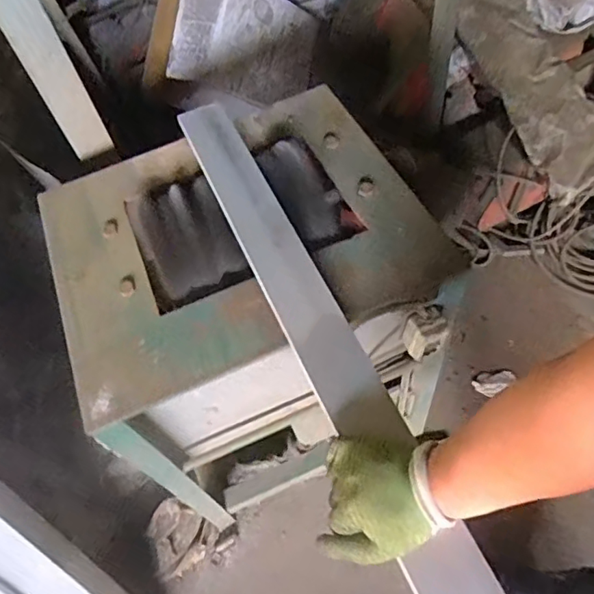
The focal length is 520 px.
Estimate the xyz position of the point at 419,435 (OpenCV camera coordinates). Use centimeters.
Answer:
(31.4, 35.6, 137.5)

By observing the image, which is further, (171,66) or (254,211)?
(171,66)

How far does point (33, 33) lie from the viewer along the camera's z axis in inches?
34.23

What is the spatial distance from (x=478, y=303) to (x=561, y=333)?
24.2 centimetres

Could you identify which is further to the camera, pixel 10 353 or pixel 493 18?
pixel 493 18

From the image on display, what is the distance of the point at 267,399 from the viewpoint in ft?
3.170

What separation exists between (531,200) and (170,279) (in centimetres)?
122.7

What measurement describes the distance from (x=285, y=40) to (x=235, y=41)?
0.160 m

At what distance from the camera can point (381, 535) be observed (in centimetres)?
53.8

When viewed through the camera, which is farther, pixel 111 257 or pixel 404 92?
pixel 404 92

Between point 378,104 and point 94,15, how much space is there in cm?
113.6

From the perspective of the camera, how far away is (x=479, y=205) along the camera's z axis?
1.648 metres

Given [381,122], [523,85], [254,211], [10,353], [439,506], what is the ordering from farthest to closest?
[381,122] > [523,85] > [10,353] > [254,211] > [439,506]

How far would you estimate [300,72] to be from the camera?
1.624 m

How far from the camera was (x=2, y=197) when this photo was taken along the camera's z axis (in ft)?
4.649

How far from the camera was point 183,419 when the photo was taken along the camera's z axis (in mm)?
914

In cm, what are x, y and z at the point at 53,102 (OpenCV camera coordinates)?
(-46.4, -37.0, 96.6)

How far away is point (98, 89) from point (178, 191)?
1.367m

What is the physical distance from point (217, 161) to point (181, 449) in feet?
1.706

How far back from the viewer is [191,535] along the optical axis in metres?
1.278

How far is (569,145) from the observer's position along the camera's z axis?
1446 mm

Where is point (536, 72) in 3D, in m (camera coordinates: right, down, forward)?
(0.667, -0.628, 1.484)

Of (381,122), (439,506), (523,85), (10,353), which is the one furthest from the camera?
(381,122)
